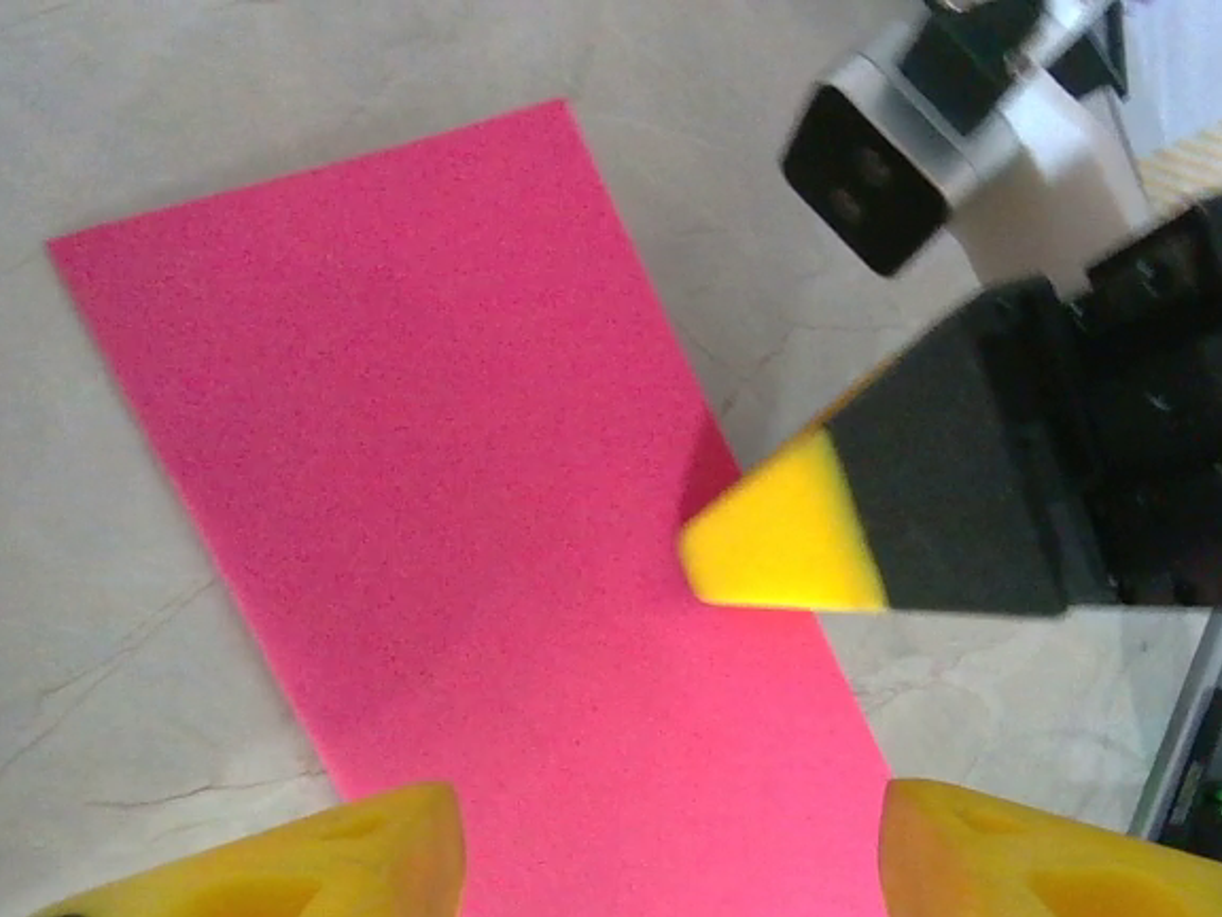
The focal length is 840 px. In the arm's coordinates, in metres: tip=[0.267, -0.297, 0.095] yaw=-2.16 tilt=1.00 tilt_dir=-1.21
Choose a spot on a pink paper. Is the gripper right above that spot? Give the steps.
Pink paper: at (408, 381)
Going straight down, the gripper lands at: (378, 808)
Error right in the picture: about -0.005 m (measured parallel to the ground, though from here the point appears right of the landing spot)
Error up in the picture: about 0.080 m
Picture right, in the arm's axes = (cos(yaw), sin(yaw)) = (cos(-2.16), sin(-2.16)) = (-0.556, -0.831)
Picture up, in the arm's axes = (-sin(yaw), cos(yaw)) = (0.831, -0.556)
Move = error right * picture right + error up * picture up = -0.005 * (-0.556, -0.831) + 0.080 * (0.831, -0.556) = (0.069, -0.040) m
Goal = tip + move = (0.267, -0.297) + (0.069, -0.040) = (0.336, -0.337) m
Distance to move = sqrt(0.069^2 + (-0.040)^2) = 0.080 m
Lined up (within 0.02 m)? 0.080 >= 0.02, so no
